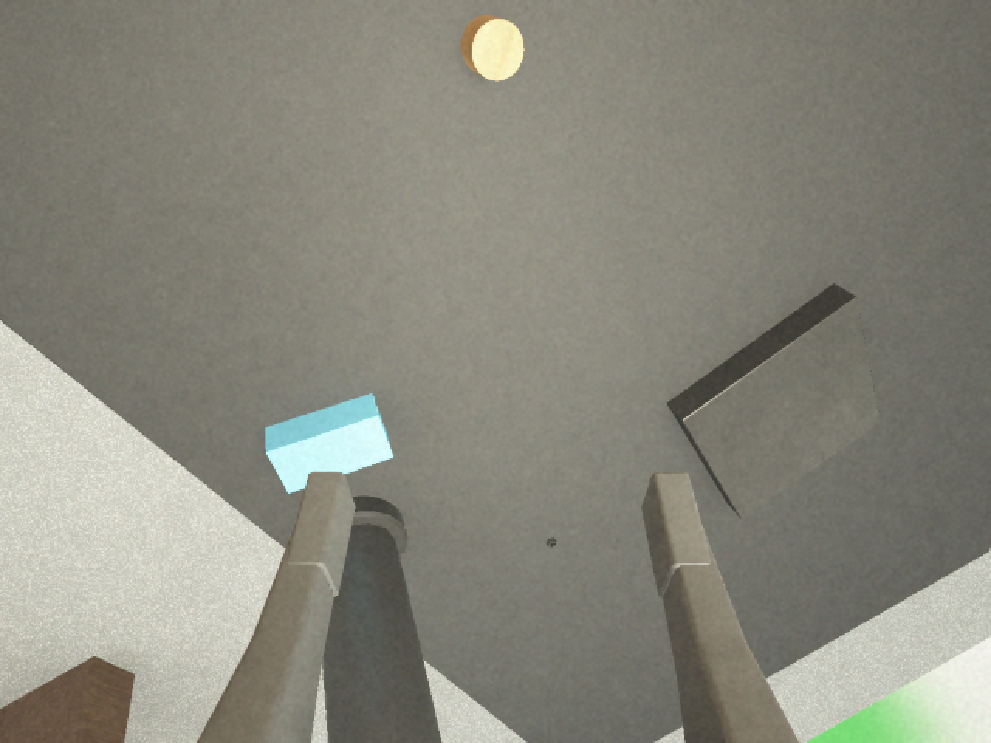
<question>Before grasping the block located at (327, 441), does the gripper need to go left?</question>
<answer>Yes</answer>
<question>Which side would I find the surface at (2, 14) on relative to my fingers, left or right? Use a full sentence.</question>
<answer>Relative to the end effector, the surface at (2, 14) falls on the left.</answer>
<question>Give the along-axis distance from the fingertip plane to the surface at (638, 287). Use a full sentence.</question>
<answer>The approach depth from the fingertips to the surface at (638, 287) is about 296 mm.</answer>
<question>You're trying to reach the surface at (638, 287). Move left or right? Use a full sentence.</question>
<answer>With the gripper as reference, the surface at (638, 287) sits to the right.</answer>
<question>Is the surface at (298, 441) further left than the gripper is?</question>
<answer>Yes</answer>
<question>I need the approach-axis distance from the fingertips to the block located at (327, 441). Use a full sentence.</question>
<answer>The approach-axis offset between the TCP and the block located at (327, 441) is 180 mm.</answer>
